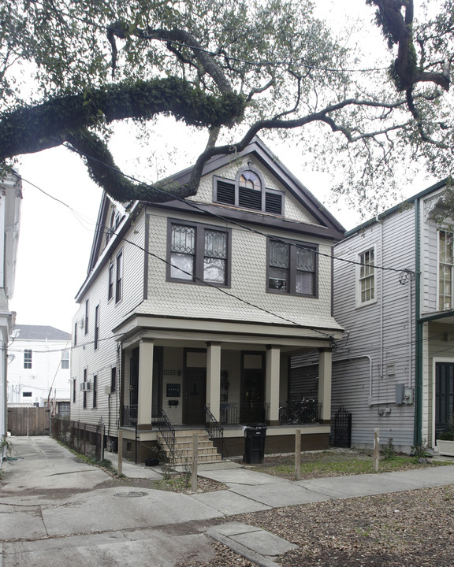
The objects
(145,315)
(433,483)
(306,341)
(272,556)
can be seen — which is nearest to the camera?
(272,556)

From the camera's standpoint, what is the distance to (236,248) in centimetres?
1703

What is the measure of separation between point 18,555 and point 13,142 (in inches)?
189

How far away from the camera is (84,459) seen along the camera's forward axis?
649 inches

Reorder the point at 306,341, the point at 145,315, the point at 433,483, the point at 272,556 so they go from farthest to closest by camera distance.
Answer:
the point at 306,341, the point at 145,315, the point at 433,483, the point at 272,556

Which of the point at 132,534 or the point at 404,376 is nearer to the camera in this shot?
the point at 132,534

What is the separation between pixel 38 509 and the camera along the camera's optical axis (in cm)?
898

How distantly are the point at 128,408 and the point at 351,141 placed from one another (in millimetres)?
10552

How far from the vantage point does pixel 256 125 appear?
9.98 meters

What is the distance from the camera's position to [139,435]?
14.6 metres

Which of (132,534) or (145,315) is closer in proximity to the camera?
(132,534)

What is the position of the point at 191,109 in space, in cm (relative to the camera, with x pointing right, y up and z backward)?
(-50, 244, -760)

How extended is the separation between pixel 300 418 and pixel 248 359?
2.83 meters

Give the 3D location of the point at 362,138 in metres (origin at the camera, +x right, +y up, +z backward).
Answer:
(3.16, 3.36, -12.64)

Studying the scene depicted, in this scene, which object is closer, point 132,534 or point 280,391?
point 132,534

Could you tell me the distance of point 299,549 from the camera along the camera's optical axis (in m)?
6.71

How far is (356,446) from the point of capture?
59.9ft

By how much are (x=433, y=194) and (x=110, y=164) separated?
35.5ft

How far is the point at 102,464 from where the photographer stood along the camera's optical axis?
14344 mm

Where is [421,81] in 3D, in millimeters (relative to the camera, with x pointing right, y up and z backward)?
(3439, 3578, -9625)

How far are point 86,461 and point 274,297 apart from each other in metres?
7.55

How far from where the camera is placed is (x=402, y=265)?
55.5 feet

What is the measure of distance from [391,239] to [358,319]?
10.3ft
